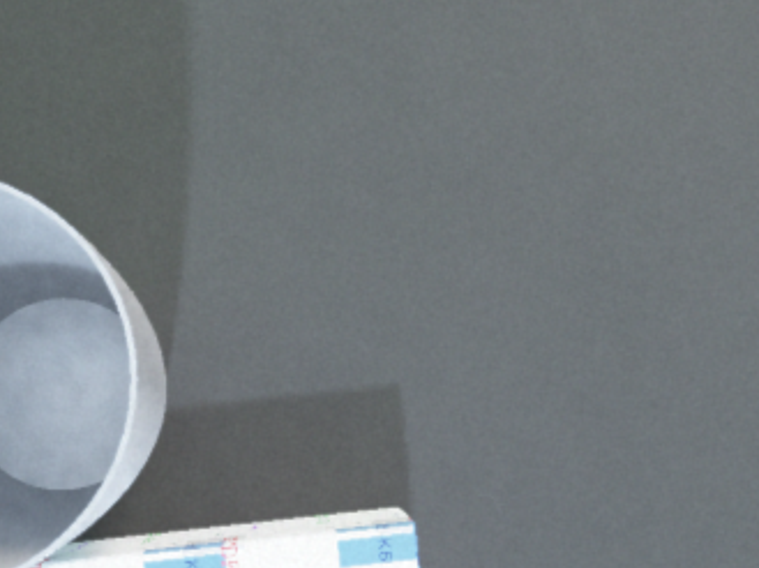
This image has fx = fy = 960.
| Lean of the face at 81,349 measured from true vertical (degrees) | 90 |
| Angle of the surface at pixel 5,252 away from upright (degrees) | 6 |
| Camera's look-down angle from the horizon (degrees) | 81 |
